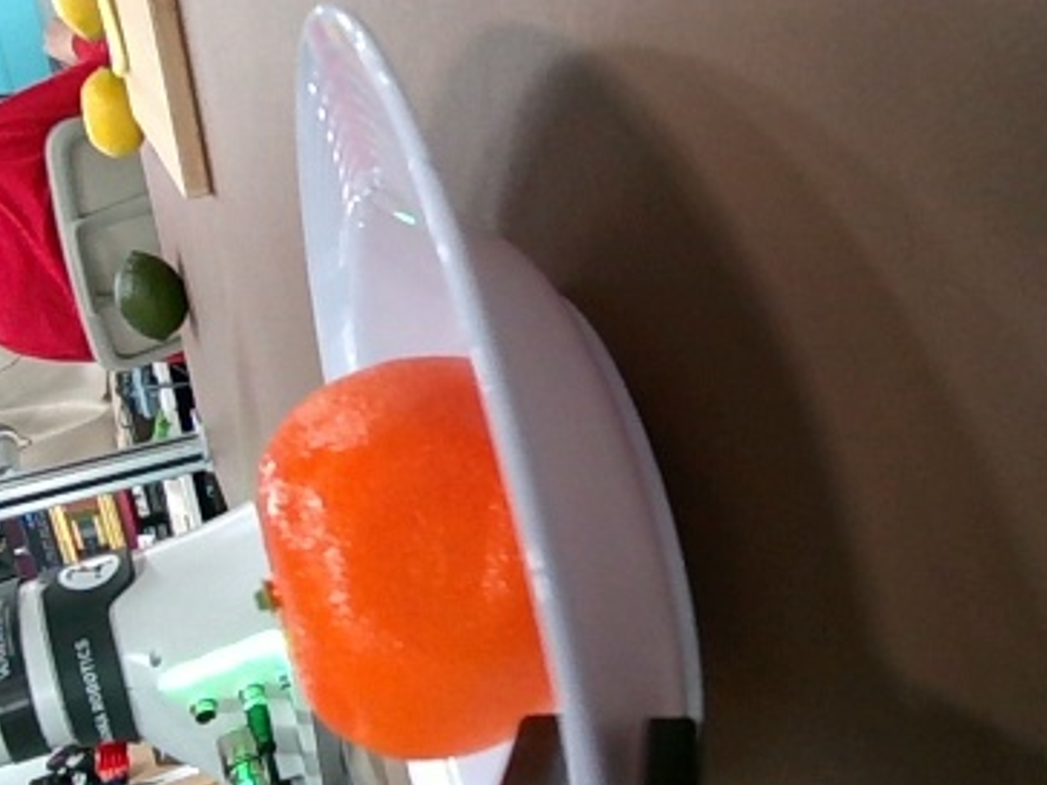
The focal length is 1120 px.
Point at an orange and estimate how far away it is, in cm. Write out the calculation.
Position in the image: (381, 496)
Edges: (348, 378), (442, 755)
Span in pixels = √((442 − 348)² + (755 − 378)²) = 389 px
Real span ≈ 6.9 cm
Depth = focal length × real span ÷ span in pixels = 1120 × 6.9 ÷ 389 = 19.9 cm
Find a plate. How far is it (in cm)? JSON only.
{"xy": [407, 280], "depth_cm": 25.6}
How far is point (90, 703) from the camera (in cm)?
68.4
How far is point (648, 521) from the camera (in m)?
0.163
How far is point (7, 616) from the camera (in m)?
0.682
